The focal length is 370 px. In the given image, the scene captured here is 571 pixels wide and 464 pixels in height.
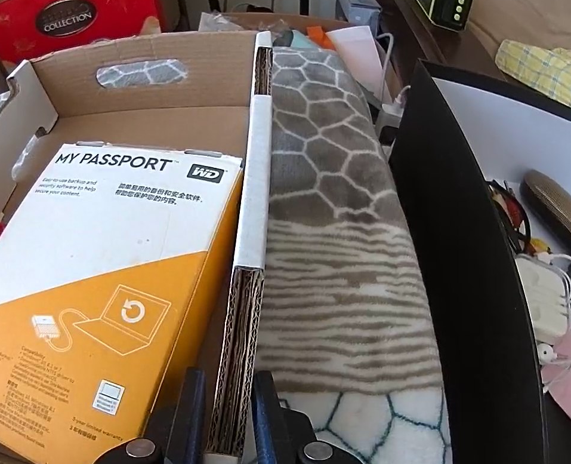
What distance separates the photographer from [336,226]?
197 millimetres

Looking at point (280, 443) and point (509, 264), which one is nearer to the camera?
point (280, 443)

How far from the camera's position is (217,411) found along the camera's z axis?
91mm

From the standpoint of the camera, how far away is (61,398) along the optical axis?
3.68 inches

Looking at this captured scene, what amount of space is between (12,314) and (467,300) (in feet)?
0.73

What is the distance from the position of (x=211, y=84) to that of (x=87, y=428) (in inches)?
8.66

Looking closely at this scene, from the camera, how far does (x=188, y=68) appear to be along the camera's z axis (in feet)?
0.74

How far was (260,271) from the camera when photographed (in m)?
0.11

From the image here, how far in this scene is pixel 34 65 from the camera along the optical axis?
0.20 m

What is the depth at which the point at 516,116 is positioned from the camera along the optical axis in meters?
0.29

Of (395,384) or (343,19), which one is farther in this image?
(343,19)

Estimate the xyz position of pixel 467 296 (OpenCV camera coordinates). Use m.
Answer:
(0.104, 0.032, 0.188)

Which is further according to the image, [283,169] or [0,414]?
[283,169]

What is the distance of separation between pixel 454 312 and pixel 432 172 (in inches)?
3.96

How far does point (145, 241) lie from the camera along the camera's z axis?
13.2 cm

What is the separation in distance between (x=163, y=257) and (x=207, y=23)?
62.9 centimetres

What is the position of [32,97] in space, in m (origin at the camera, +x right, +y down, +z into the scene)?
(-0.176, -0.107, 0.208)
